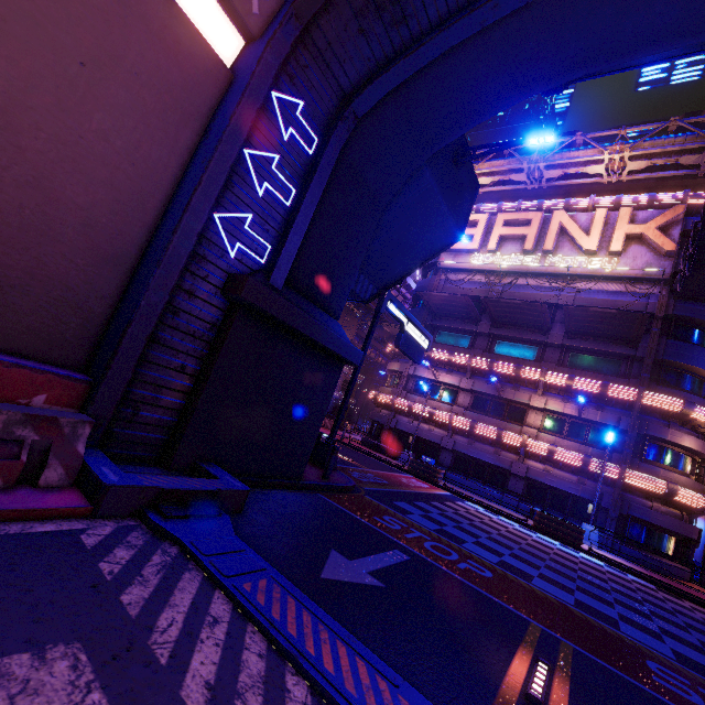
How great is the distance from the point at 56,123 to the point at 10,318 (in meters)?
2.89

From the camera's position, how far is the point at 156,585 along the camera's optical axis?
368 centimetres

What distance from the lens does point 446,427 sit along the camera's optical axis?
26922mm

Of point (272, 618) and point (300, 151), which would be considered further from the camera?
point (300, 151)

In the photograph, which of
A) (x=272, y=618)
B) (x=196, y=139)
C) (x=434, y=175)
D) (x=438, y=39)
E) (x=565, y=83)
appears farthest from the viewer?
(x=434, y=175)

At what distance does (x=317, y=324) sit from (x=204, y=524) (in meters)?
4.81

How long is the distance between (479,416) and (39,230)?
25.7m

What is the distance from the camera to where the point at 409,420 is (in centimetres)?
2844

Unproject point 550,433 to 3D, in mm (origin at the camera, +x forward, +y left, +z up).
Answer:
(23562, -13217, -5412)

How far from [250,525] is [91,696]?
144 inches

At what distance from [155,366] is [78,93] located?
4.26 m

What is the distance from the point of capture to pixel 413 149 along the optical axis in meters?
10.1

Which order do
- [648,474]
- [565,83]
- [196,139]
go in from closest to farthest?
[196,139], [565,83], [648,474]

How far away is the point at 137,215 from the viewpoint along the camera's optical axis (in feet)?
20.2

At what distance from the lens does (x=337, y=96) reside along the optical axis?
8273mm

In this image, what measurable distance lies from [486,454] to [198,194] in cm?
2424

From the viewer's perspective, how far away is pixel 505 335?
26891mm

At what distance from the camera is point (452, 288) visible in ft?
100

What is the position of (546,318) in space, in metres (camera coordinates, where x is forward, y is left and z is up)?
(23.83, -13.14, 2.27)

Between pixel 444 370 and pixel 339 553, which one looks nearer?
pixel 339 553

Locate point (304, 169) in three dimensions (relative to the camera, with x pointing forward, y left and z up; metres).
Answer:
(8.12, 1.10, 4.23)

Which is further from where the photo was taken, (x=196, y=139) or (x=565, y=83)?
(x=565, y=83)

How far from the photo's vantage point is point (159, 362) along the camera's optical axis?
6367mm
